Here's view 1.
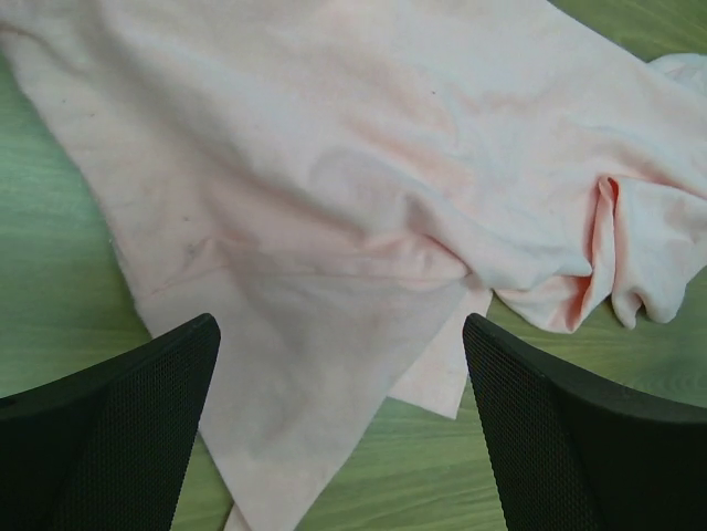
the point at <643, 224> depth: 35.2 centimeters.
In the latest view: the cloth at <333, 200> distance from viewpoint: 23.1 centimeters.
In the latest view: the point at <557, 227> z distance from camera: 31.6 centimeters.
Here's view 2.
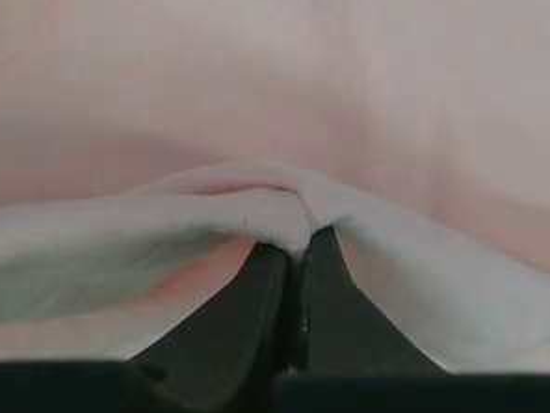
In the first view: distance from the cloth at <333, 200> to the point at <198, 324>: 11.6 centimeters.
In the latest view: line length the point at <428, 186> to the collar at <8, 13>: 14.5 centimeters.
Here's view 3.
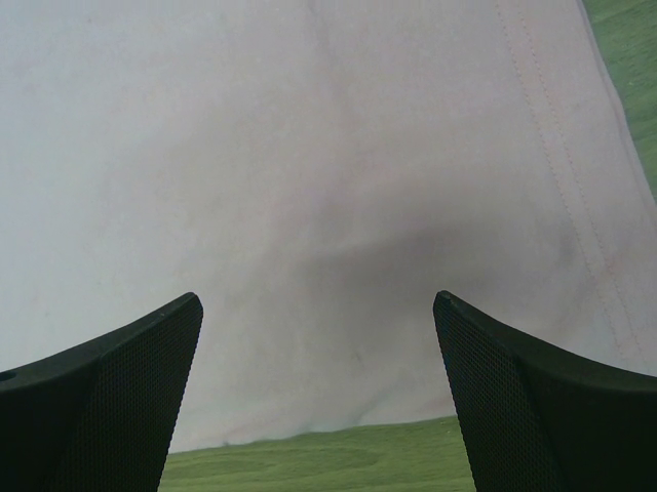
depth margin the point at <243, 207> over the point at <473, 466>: 9.4 centimeters.
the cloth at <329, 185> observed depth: 18.8 centimeters.
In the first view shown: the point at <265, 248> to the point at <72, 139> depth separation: 4.1 centimeters.
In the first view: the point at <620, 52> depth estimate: 33.6 centimeters.
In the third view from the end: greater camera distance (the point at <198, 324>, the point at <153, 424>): The point at <198, 324>.
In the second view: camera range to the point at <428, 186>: 24.2 centimeters.
